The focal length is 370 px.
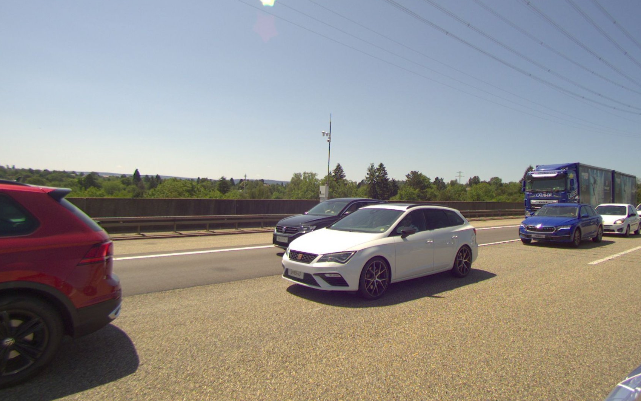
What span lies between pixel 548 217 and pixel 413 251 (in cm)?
916

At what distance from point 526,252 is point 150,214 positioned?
13.7 metres

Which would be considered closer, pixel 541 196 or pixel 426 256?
pixel 426 256

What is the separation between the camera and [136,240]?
13.2 metres

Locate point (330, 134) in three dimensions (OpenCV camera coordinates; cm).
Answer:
(55, -352, 2081)

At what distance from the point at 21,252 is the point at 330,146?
1826 centimetres

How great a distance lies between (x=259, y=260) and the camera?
9.02m

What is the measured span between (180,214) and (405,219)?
11.9 meters

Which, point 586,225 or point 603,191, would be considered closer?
point 586,225

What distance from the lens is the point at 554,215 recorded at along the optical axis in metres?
13.0

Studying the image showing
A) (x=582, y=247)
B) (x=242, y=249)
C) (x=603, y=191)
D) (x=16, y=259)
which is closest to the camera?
(x=16, y=259)

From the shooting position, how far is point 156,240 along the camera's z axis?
43.4ft

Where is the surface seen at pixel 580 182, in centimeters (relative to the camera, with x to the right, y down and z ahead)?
(1623, -105, 2306)

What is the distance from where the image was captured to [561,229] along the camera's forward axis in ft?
39.8

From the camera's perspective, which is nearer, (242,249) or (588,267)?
(588,267)

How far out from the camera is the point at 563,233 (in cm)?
1214

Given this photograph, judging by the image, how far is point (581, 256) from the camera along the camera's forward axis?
33.3 feet

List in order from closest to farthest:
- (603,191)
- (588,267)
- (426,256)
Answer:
(426,256) < (588,267) < (603,191)

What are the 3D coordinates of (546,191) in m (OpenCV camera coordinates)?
(13.92, -0.53, 22.77)

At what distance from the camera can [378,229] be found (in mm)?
6264

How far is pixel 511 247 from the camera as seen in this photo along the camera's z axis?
1179 cm

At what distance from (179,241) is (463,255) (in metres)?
9.71

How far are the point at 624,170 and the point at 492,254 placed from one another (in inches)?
1100
